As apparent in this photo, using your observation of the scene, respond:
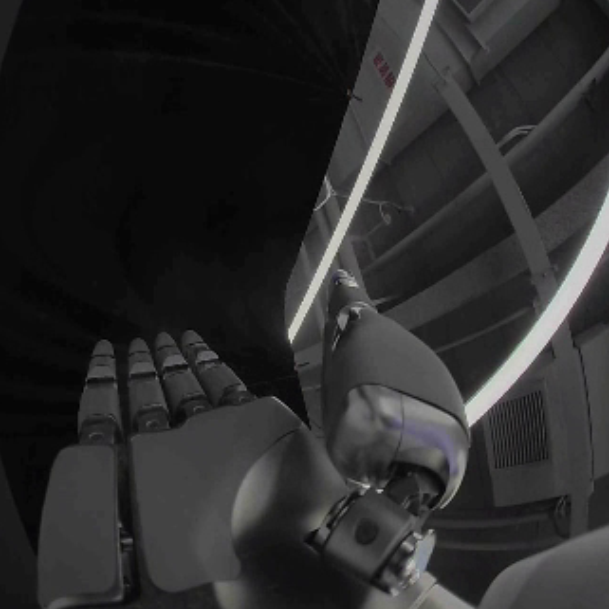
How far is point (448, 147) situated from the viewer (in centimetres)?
230.8

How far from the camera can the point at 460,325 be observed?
2941 millimetres

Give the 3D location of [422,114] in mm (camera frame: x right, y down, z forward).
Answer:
(1258, -1459, 2187)

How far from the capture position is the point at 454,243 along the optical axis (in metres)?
2.70

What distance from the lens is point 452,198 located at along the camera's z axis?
2.44 meters

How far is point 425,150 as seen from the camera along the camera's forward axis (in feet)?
8.12

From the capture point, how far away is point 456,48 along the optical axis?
159.3 cm

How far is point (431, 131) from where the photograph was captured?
2369 millimetres

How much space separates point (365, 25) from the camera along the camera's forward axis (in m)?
0.96

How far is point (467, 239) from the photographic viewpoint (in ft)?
8.53
